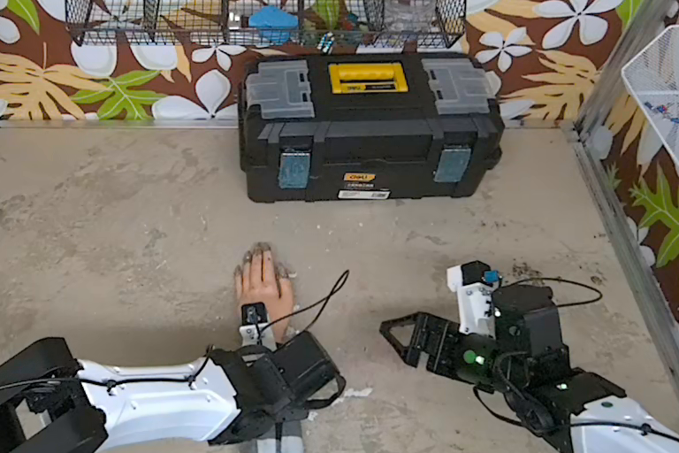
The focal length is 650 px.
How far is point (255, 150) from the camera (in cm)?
99.9
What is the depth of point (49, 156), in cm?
120.1
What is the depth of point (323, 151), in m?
0.993
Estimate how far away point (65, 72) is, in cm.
119.2
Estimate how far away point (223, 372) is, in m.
0.631
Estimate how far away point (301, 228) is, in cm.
108.8
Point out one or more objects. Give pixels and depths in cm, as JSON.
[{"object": "black toolbox yellow handle", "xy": [378, 125], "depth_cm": 99.0}, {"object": "blue object in basket", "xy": [270, 20], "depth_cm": 96.2}]
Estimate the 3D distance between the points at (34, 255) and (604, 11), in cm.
102.7
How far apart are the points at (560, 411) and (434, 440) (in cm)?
28.2
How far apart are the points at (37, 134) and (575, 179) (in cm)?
99.7
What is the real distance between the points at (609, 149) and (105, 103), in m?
0.961
